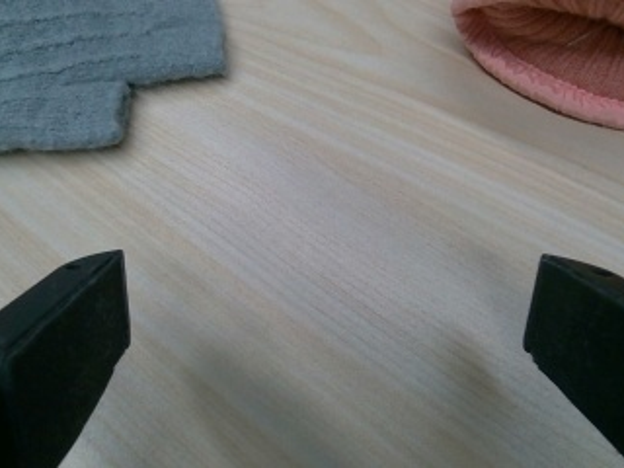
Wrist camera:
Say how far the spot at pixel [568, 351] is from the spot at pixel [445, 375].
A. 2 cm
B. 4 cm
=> B
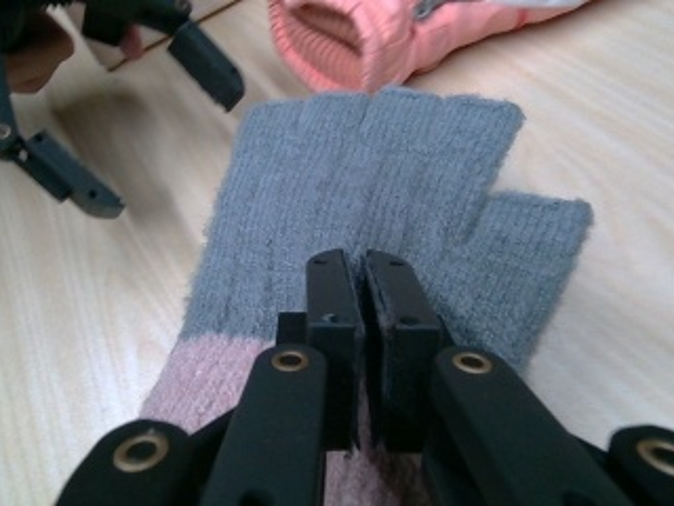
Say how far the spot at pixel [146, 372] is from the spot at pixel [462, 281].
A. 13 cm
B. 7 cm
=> A
